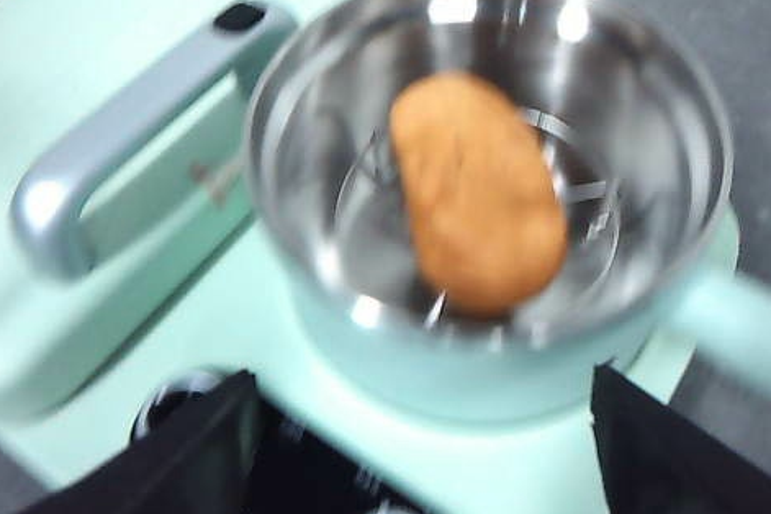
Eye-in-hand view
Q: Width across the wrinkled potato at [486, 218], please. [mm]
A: 47
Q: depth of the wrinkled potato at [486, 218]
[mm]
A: 227
